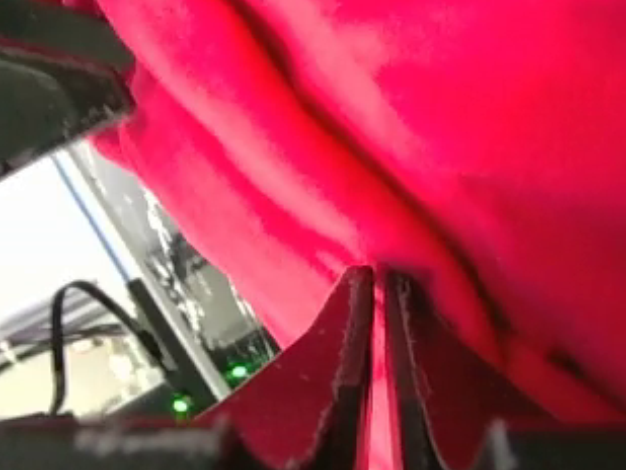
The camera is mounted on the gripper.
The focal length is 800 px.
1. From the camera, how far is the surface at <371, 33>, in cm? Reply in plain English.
Approximately 10.7 cm.
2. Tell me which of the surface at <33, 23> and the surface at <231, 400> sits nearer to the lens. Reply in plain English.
The surface at <231, 400>.
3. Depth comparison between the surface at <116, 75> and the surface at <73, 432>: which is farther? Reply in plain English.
The surface at <116, 75> is further.
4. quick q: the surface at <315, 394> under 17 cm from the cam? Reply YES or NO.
YES
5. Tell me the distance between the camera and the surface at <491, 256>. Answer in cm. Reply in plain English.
The surface at <491, 256> sits about 10.8 cm away.
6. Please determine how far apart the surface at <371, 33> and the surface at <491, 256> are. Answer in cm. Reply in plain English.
Around 3.5 cm.
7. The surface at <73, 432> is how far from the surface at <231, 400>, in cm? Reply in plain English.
Close to 5.4 cm.
